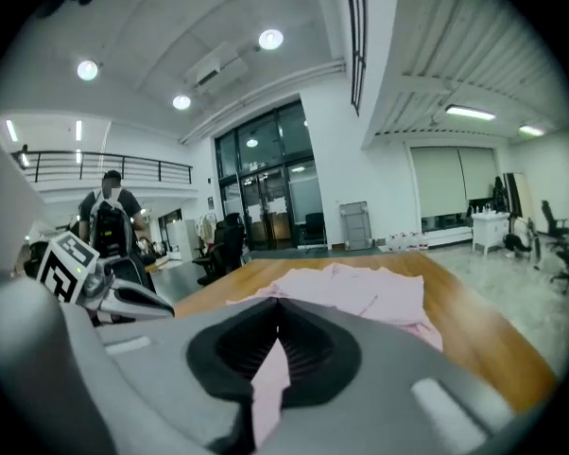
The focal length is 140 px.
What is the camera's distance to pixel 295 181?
417.6 centimetres

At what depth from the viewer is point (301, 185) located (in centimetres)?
412.0

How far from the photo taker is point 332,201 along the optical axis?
3.53 metres

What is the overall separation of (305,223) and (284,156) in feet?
6.99

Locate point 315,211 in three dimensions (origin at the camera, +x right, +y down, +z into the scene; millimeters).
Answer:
(886, -462, 4053)

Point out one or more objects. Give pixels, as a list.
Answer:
- backpack [112,218]

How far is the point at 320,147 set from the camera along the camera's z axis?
341.9cm

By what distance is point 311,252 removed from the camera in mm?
3770

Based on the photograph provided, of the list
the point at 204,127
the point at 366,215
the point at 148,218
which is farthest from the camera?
the point at 148,218

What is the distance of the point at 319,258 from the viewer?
809 millimetres

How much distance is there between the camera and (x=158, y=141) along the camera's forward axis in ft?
12.22

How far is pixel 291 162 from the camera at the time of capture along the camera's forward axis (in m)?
4.07

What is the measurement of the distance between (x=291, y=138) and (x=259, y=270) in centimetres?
439.8

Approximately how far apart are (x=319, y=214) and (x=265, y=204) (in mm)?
1786

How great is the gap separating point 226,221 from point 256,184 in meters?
3.35

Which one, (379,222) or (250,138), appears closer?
(379,222)

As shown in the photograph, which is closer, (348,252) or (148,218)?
(348,252)

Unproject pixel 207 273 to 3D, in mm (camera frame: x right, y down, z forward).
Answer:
(-895, 542, 1491)
